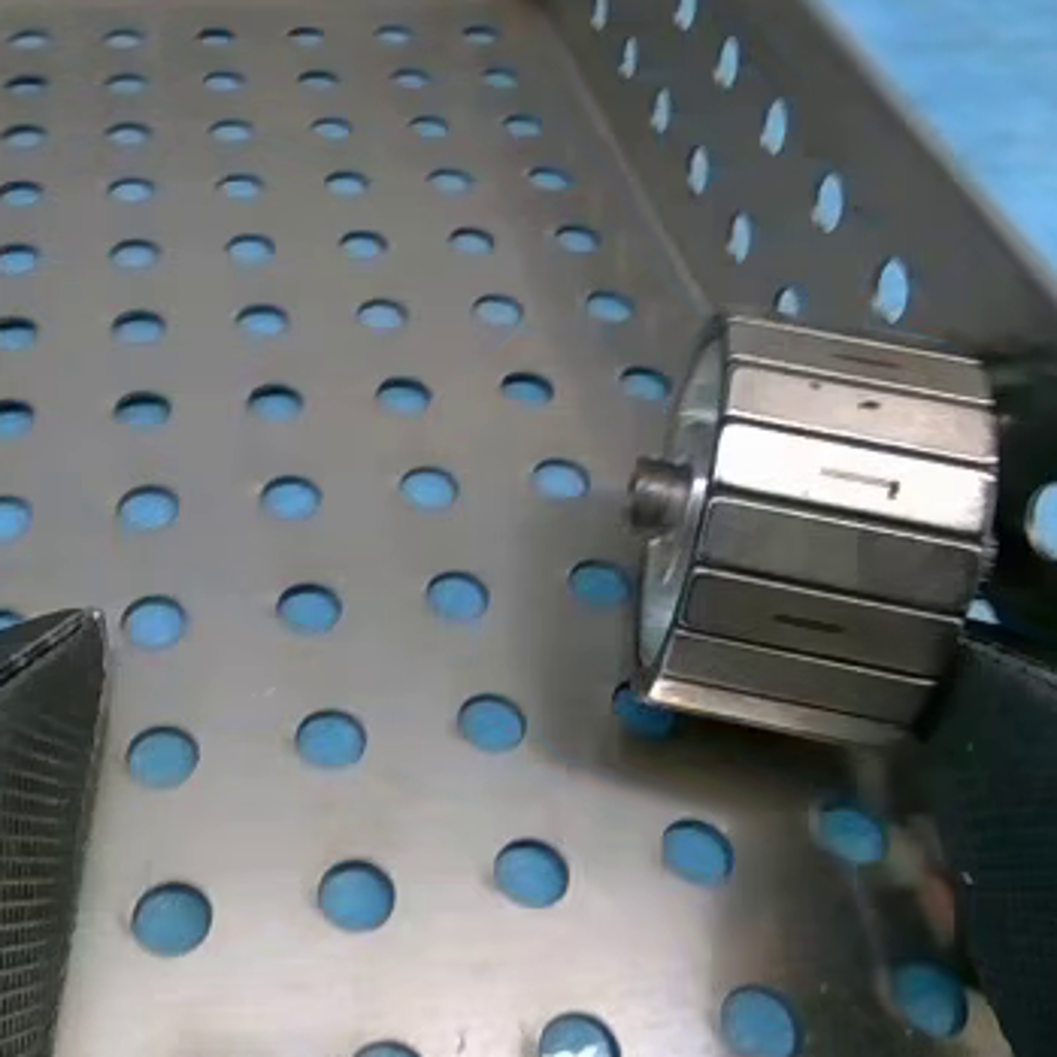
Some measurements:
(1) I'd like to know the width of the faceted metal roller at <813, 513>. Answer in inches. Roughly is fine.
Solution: 1 inch
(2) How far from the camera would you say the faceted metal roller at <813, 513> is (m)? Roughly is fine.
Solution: 0.09 meters
